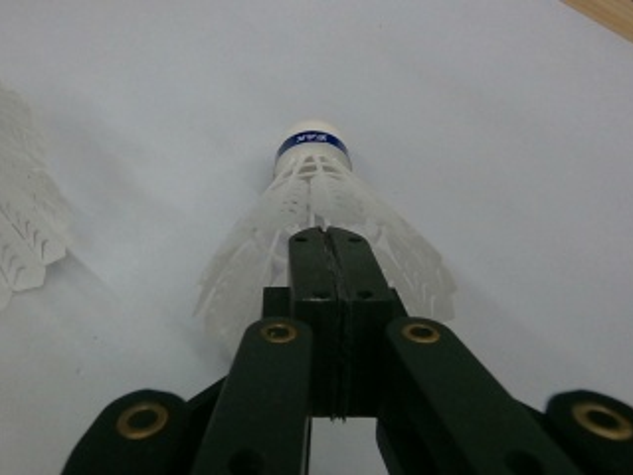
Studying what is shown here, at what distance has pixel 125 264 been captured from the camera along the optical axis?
0.132 metres

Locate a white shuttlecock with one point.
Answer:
[319,224]

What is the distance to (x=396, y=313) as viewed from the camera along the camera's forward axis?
0.082 m

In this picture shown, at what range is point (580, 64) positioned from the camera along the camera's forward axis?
0.762 ft

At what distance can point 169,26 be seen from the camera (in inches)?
7.35

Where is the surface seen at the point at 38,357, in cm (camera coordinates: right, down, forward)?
(-7.8, 3.4, 11.5)

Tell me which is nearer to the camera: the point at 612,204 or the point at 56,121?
the point at 56,121

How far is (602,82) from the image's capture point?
0.749 ft

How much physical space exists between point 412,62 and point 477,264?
105 mm

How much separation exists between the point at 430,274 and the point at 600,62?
0.580 ft

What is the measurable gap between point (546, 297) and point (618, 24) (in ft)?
0.669

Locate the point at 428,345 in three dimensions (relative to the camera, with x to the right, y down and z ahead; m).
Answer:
(0.017, 0.017, 0.069)

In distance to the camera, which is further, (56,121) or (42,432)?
(56,121)

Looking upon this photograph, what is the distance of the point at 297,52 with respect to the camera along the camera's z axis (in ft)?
0.639

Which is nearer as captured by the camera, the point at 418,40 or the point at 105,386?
the point at 105,386

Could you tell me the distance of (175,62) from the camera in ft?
0.582

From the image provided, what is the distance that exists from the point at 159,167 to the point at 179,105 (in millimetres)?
31

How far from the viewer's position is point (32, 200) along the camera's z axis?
0.133 m
